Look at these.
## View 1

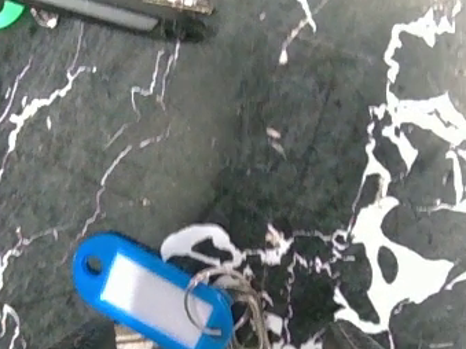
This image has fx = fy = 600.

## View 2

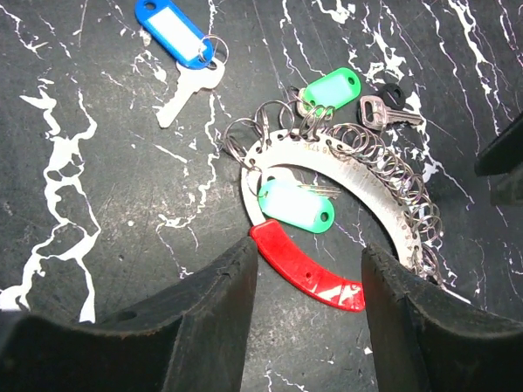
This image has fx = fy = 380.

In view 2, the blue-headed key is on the left.
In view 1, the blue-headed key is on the left.
